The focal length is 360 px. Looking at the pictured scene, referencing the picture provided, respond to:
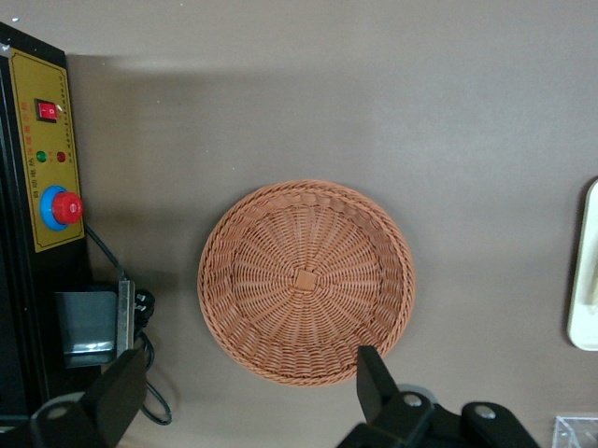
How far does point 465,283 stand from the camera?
21.19 inches

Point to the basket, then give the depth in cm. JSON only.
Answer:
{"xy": [306, 280], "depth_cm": 52.3}

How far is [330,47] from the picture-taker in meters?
0.483

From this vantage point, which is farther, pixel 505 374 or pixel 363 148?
pixel 505 374

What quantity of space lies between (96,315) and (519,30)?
0.680 m

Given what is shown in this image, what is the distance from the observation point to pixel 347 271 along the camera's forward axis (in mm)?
520

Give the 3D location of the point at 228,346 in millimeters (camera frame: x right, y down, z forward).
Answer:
(-102, 165, 504)

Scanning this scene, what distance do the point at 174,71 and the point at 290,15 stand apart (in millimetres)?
173

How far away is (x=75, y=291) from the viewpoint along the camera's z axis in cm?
47.5

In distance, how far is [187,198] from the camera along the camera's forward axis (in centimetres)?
52.4

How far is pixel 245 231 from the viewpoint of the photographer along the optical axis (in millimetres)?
511

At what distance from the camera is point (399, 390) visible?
4.45 inches

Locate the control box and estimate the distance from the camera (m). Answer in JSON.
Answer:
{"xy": [42, 159], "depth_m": 0.436}

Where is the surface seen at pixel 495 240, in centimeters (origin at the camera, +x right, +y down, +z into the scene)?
(28.3, 1.7, 52.5)

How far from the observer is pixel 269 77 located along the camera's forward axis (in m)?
0.492

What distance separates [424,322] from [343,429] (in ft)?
0.731

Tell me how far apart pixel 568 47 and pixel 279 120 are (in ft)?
1.293

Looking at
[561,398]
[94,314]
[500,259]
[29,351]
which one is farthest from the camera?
[561,398]

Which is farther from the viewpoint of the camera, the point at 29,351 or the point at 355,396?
the point at 355,396
